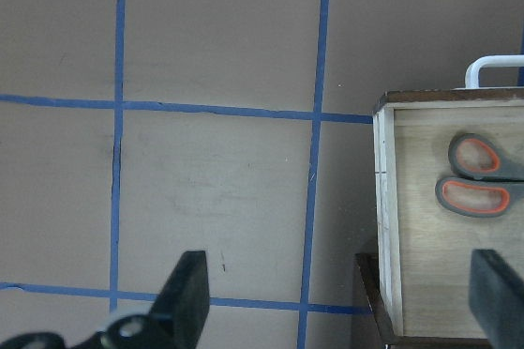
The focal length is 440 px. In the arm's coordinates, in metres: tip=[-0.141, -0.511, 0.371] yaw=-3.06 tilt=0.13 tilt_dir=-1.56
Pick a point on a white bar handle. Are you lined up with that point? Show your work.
White bar handle: at (507, 59)
Where the gripper would land: (321, 155)
Offset right in the picture ≈ 0.165 m
Offset up in the picture ≈ 0.098 m
Picture right, in the arm's axes = (cos(yaw), sin(yaw)) = (cos(-3.06), sin(-3.06)) = (-0.997, -0.082)
Picture up, in the arm's axes = (-sin(yaw), cos(yaw)) = (0.082, -0.997)
Move = offset right × picture right + offset up × picture up = 0.165 × (-0.997, -0.082) + 0.098 × (0.082, -0.997) = (-0.156, -0.111) m
New position = tip + move = (-0.141, -0.511) + (-0.156, -0.111) = (-0.297, -0.622) m
Length of the move = √((-0.156)² + (-0.111)²) = 0.191 m
Lined up (within 0.02 m)? 0.191 ≥ 0.02, so no
